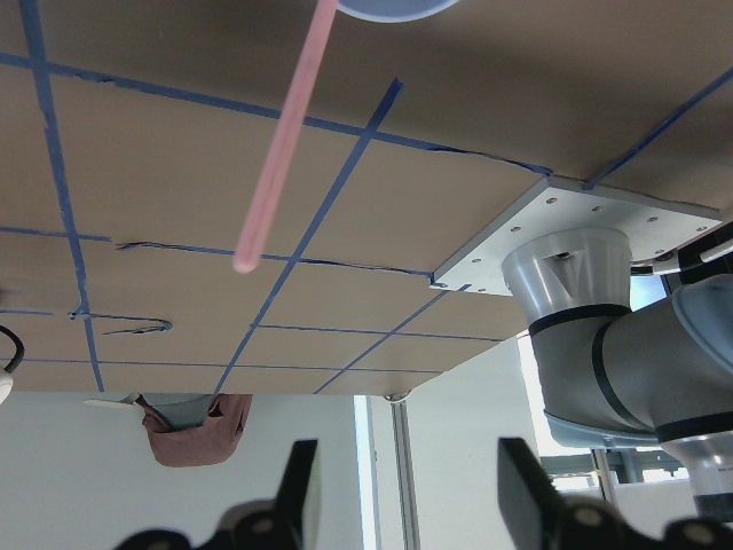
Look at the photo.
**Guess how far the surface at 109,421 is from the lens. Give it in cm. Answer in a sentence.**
The estimated depth of the surface at 109,421 from the camera is 214.0 cm.

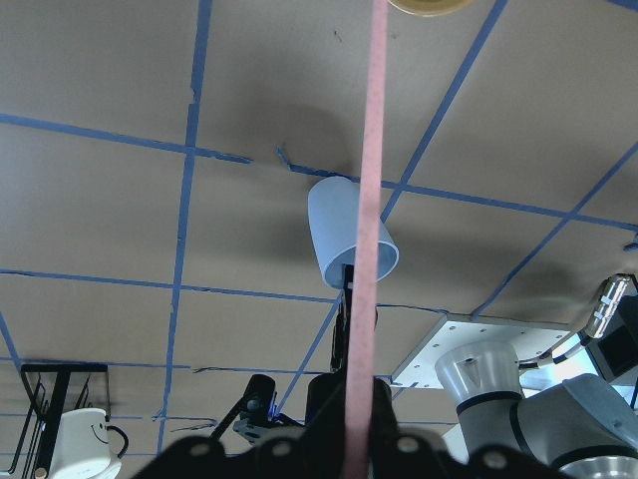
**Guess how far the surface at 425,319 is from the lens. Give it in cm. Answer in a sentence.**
The estimated depth of the surface at 425,319 from the camera is 77.8 cm.

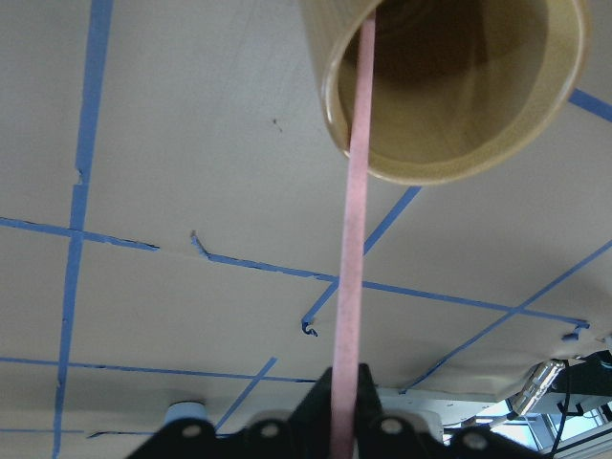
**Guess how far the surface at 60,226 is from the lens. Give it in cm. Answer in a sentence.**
The estimated depth of the surface at 60,226 from the camera is 34.3 cm.

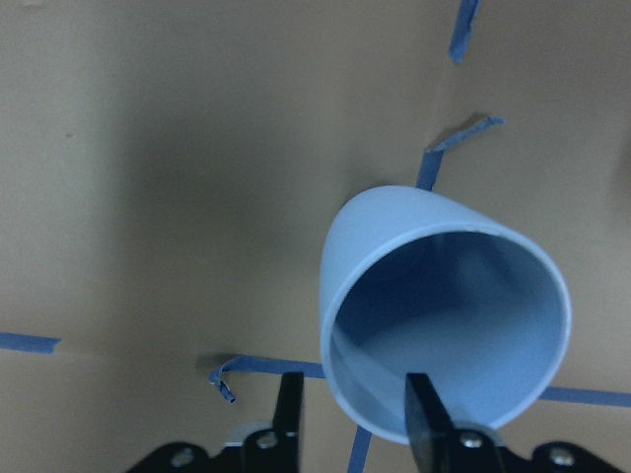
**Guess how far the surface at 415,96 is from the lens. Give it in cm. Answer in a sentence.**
The estimated depth of the surface at 415,96 from the camera is 22.1 cm.

